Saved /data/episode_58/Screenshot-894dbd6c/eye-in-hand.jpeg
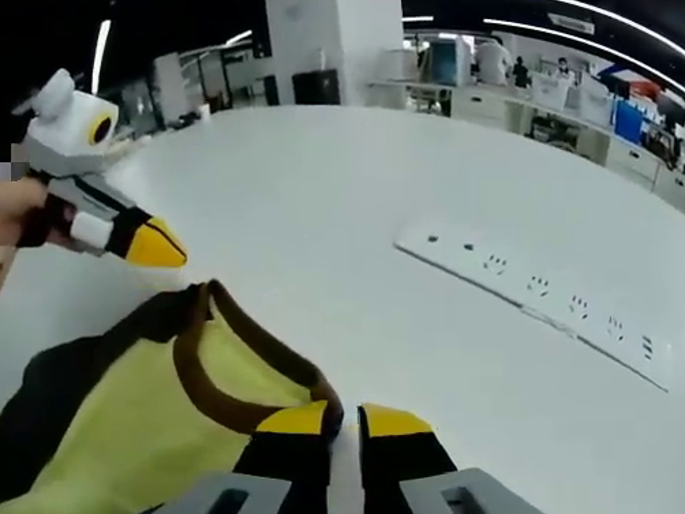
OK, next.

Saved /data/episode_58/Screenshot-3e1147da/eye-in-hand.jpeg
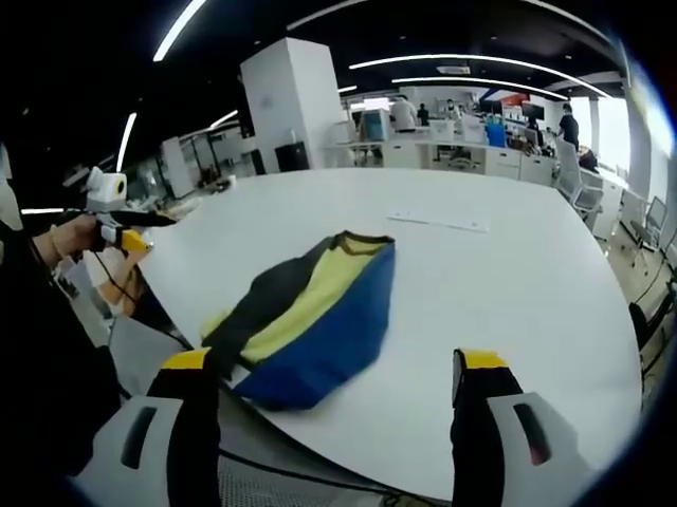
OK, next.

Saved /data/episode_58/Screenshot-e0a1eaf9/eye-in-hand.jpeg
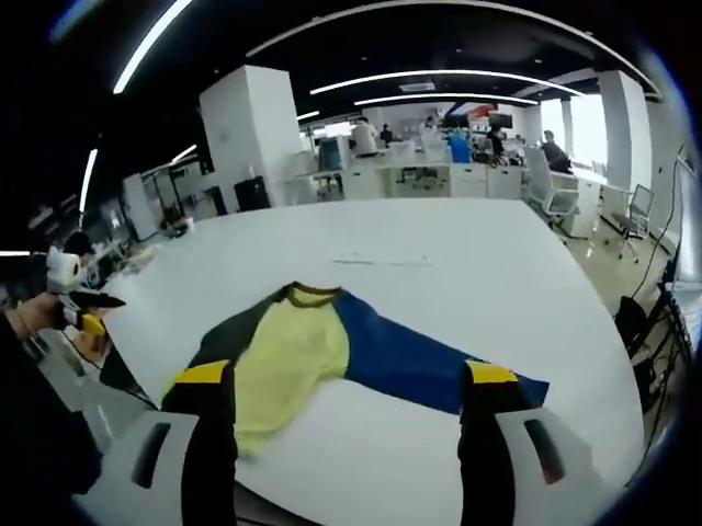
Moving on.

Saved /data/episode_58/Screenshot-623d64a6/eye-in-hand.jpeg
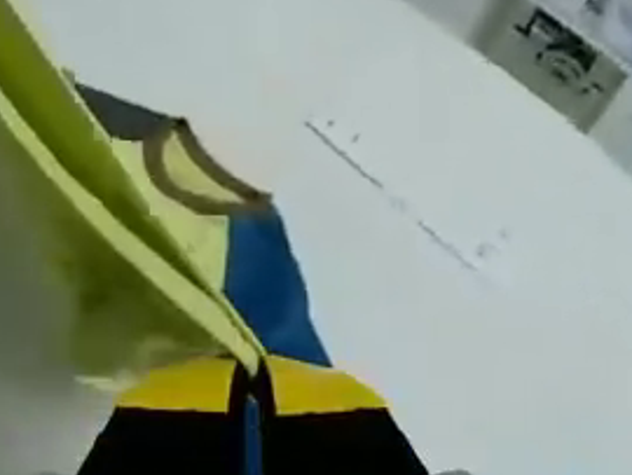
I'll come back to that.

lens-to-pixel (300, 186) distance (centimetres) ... 49.2
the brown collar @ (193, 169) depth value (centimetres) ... 43.9
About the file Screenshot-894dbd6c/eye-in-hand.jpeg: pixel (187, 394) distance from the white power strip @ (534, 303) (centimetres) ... 25.2
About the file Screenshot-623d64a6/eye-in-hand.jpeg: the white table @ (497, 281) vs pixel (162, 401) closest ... pixel (162, 401)
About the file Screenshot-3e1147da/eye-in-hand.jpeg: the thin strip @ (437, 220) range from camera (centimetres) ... 57.8
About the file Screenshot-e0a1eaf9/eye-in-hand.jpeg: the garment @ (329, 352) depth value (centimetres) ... 36.5
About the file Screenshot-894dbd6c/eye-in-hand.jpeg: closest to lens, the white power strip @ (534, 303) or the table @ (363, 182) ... white power strip
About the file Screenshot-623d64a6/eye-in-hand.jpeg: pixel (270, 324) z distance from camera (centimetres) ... 37.1
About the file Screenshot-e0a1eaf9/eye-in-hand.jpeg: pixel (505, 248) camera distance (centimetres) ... 54.9
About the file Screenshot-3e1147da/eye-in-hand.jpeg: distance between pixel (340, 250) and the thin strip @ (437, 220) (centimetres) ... 29.5
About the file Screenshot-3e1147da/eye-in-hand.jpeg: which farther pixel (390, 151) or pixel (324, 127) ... pixel (324, 127)
